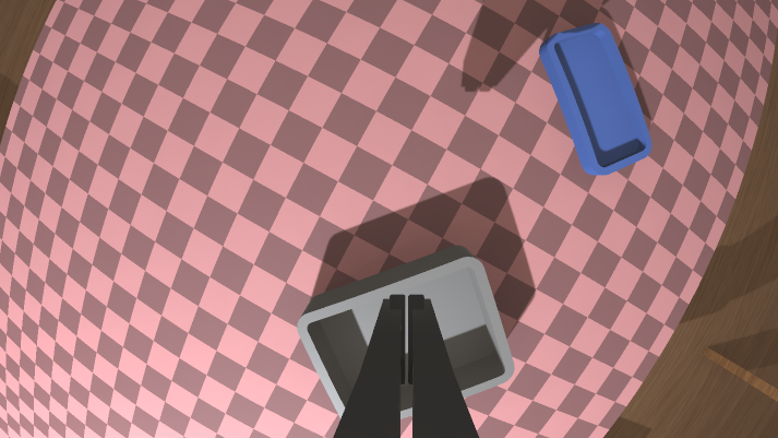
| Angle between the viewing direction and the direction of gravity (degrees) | 7 |
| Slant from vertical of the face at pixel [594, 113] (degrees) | 90 |
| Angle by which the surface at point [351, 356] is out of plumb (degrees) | 90 |
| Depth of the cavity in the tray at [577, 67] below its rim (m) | 0.008 |
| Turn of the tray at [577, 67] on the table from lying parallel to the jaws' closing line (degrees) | 69 |
